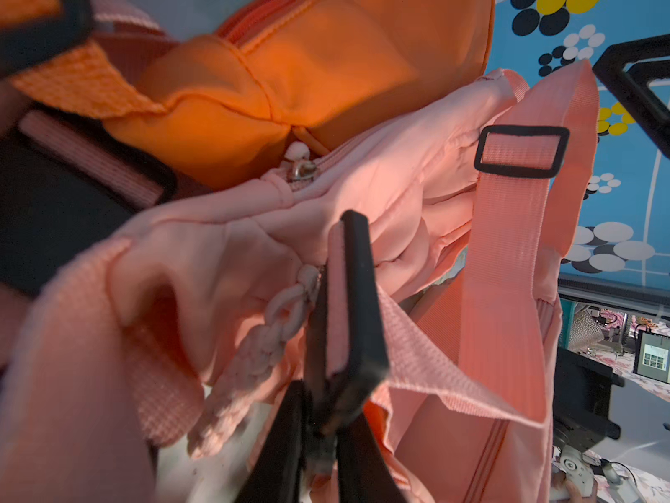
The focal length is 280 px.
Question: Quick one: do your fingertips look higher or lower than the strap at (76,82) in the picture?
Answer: lower

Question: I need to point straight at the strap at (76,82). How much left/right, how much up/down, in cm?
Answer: 5.5 cm to the left; 8.8 cm up

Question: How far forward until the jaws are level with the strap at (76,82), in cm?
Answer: 1.0 cm

